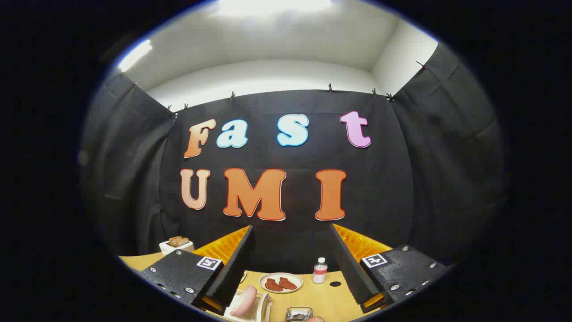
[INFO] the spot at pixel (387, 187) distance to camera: 0.66 m
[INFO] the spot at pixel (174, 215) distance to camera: 0.72 m
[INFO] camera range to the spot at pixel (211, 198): 0.72 m
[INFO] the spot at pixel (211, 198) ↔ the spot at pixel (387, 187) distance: 0.97 m
